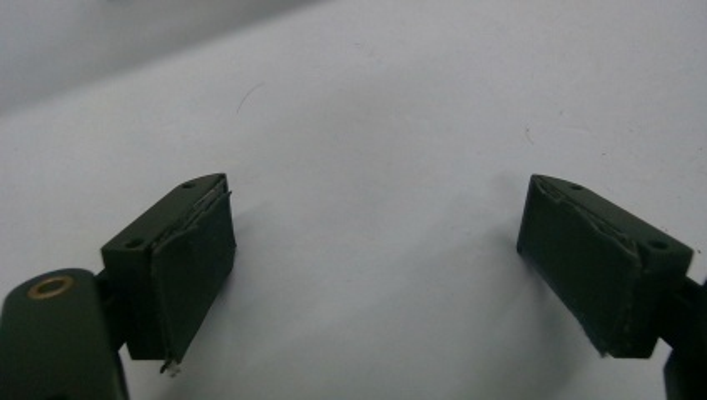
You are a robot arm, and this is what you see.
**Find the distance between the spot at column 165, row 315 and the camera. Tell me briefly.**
About 2.5 inches.

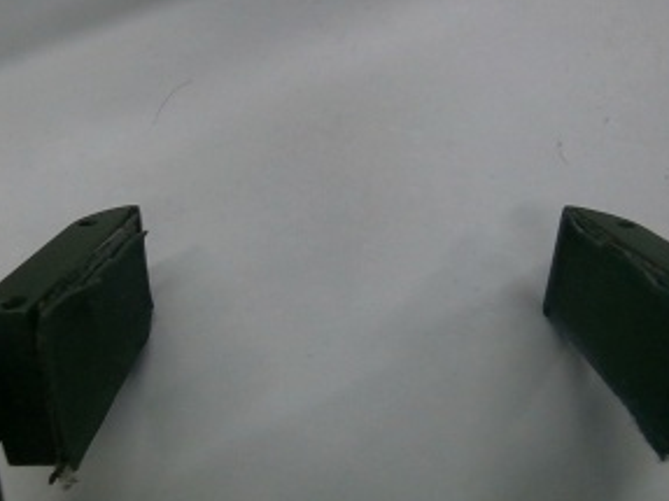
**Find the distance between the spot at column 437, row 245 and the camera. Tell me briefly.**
About 4.4 inches.

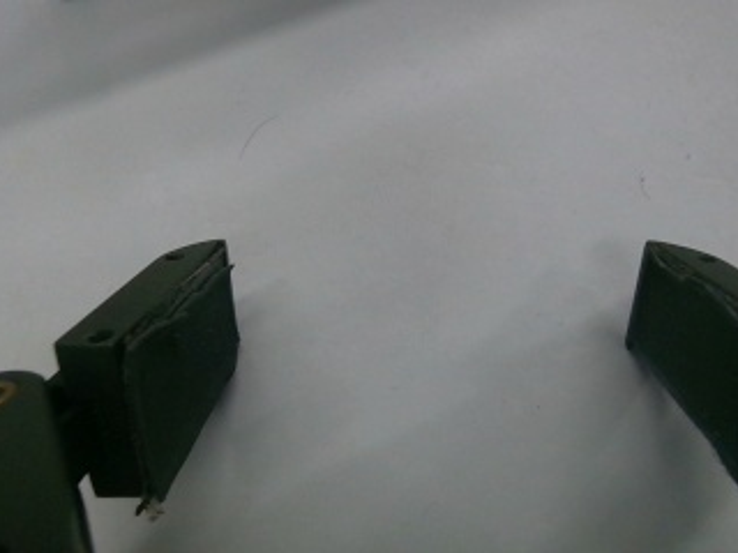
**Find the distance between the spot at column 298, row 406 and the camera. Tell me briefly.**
About 3.9 inches.

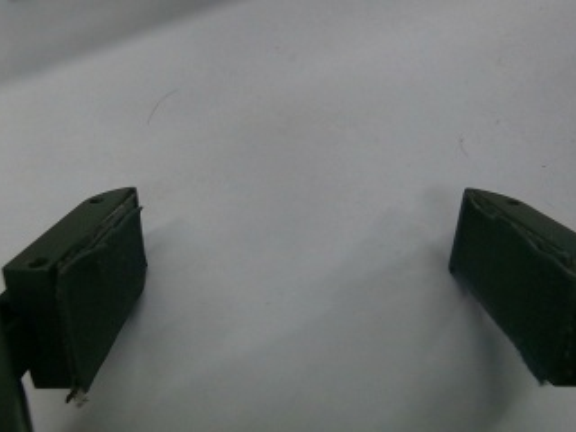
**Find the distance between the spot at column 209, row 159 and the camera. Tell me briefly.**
About 4.7 inches.

